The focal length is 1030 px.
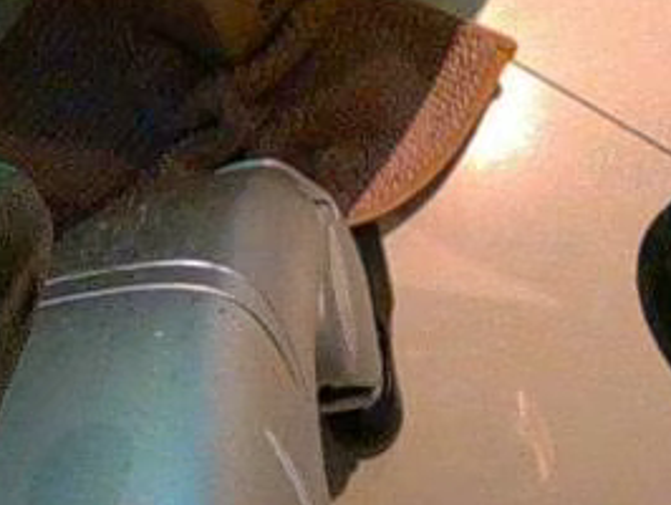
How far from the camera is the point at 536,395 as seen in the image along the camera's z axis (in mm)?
678

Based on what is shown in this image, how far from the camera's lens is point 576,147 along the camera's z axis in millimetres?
690

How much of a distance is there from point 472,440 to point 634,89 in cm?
25.6

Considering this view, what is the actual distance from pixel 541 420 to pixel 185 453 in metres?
0.54

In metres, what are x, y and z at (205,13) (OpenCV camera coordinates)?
(-0.063, -0.116, 0.485)

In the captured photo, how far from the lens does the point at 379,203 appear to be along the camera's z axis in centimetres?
68.2

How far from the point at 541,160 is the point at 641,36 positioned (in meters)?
0.11

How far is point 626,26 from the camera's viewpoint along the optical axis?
0.69 meters

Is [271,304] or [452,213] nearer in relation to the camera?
[271,304]

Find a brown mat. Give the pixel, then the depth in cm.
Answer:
[364, 82], 69.3 cm

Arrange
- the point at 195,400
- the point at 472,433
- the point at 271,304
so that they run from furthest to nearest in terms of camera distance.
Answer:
the point at 472,433, the point at 271,304, the point at 195,400

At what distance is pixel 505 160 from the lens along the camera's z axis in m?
0.69

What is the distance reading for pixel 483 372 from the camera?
68.0cm

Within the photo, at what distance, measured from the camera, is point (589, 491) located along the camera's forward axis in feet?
2.22

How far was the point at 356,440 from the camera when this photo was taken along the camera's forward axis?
680 millimetres

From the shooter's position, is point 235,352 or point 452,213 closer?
point 235,352

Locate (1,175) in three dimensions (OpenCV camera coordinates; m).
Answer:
(-0.032, -0.008, 0.097)

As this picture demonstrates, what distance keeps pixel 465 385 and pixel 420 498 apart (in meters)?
0.08
